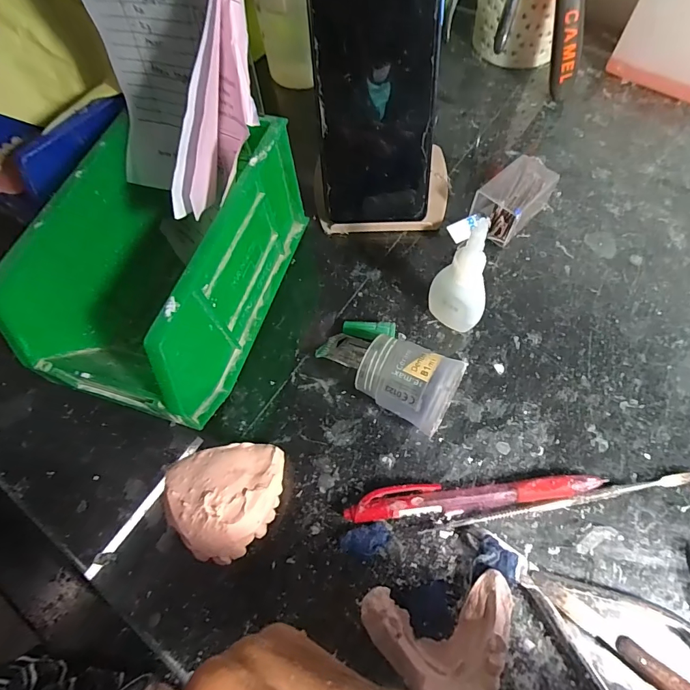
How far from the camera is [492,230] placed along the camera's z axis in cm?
27.7

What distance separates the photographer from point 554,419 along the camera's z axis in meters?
0.241

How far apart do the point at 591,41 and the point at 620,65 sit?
71mm

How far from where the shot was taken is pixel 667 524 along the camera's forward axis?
0.705 feet

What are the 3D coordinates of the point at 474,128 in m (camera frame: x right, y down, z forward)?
(0.110, -0.185, 0.344)

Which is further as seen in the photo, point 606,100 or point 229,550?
point 606,100

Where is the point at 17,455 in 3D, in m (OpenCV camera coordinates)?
(-0.201, 0.068, 0.259)

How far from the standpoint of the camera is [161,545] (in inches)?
9.05

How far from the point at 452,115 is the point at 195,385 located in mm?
309

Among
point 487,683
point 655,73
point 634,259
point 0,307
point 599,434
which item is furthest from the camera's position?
point 655,73

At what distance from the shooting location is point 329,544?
0.222 meters

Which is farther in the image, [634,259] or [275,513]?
[634,259]

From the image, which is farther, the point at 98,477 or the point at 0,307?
the point at 98,477

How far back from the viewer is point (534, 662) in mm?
195

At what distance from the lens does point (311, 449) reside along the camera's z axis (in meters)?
0.245

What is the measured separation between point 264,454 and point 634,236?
0.294 meters

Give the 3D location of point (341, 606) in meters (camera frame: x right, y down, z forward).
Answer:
(-0.002, 0.132, 0.211)

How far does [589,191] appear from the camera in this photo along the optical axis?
307 millimetres

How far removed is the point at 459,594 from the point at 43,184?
0.327 metres

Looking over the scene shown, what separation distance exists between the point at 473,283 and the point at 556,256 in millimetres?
100

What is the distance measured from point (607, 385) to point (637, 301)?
0.068 metres

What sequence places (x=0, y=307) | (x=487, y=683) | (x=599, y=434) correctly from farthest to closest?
1. (x=599, y=434)
2. (x=0, y=307)
3. (x=487, y=683)

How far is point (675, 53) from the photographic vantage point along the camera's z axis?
1.024 ft
